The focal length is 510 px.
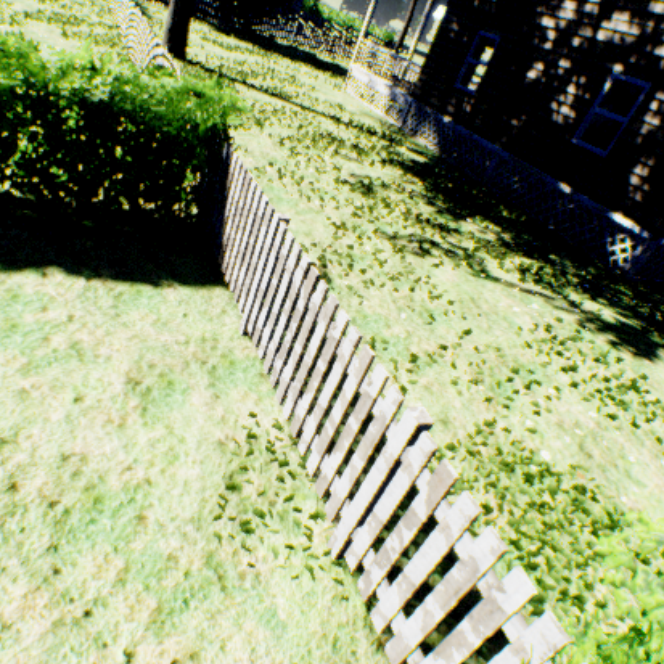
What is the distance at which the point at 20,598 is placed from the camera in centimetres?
271

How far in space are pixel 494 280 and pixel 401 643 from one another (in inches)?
284

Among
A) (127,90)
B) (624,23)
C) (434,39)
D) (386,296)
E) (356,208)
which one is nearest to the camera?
(127,90)

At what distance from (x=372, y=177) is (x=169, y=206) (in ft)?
23.2

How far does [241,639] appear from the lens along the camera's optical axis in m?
3.03

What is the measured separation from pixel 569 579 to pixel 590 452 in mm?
2023

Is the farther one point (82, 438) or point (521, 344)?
point (521, 344)

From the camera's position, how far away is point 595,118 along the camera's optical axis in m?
22.1

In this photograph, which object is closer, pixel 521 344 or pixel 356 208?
pixel 521 344

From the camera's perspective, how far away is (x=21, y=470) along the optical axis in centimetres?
330

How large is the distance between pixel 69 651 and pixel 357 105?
67.7 ft

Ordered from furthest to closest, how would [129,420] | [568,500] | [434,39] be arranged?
1. [434,39]
2. [568,500]
3. [129,420]

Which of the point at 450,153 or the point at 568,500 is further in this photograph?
the point at 450,153

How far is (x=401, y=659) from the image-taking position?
3.02 metres

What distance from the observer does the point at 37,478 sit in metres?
3.30

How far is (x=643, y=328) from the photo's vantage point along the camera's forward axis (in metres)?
9.66

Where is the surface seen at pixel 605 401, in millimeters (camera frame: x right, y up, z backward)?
(3379, -855, -6956)

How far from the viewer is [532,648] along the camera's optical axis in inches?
90.5

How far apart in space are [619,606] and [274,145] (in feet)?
37.0

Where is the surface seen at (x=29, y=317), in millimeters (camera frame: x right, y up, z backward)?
(-2810, 138, -4465)

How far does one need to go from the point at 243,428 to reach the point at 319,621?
160 centimetres

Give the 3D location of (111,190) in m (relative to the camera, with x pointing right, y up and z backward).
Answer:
(-2.59, 1.66, -5.70)

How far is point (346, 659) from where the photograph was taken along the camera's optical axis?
3.18 meters
